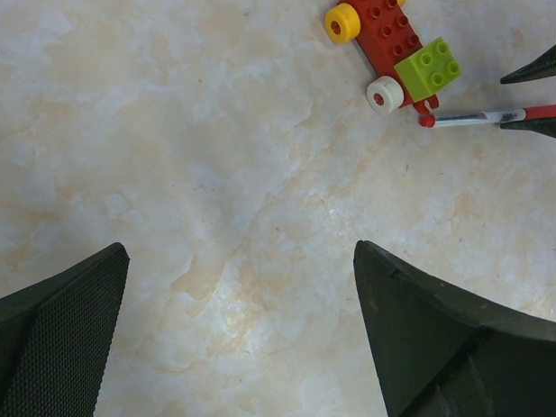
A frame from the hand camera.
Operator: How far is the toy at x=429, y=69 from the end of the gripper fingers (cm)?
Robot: 21.5 centimeters
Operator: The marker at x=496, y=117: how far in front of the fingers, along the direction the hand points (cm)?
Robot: 18.7 centimeters
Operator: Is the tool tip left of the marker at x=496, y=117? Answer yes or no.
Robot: Yes
